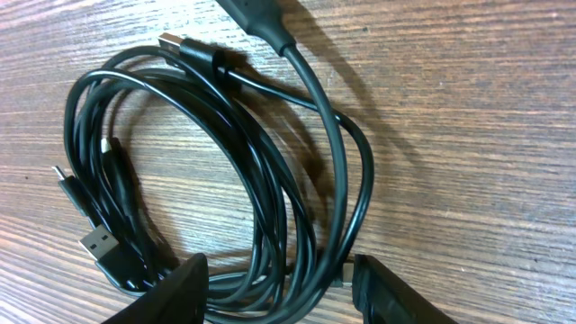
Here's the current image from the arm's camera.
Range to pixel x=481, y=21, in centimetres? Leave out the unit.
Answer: 8.2
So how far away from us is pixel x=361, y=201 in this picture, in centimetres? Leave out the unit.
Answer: 9.3
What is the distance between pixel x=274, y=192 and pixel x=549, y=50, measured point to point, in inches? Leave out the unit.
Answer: 3.5
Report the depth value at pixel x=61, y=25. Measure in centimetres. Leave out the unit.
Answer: 14.6
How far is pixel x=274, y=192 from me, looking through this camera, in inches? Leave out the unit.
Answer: 4.2
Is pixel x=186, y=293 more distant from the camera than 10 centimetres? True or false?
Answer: False
